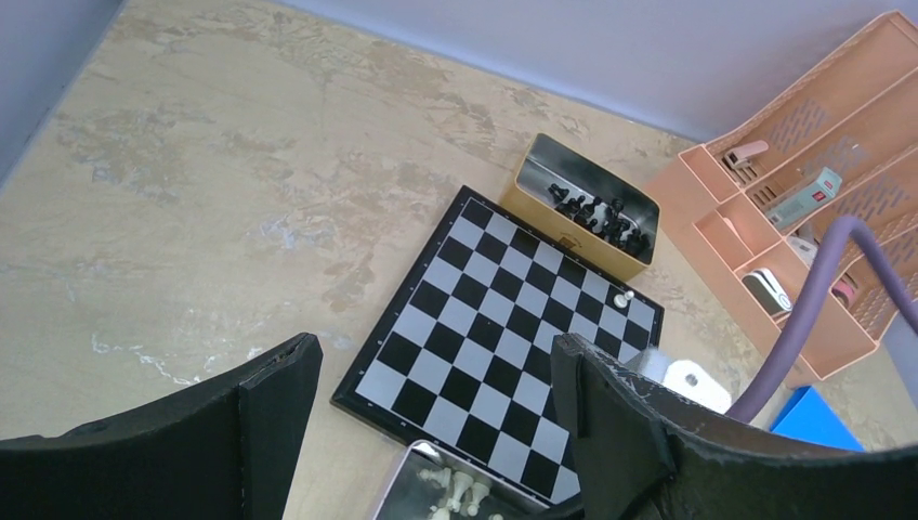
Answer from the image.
fingertip plane to the chessboard @ [447, 378]: 124mm
fingertip plane to the white pawn @ [480, 490]: 39mm
sideways alignment to the white pawn @ [480, 490]: Right 20mm
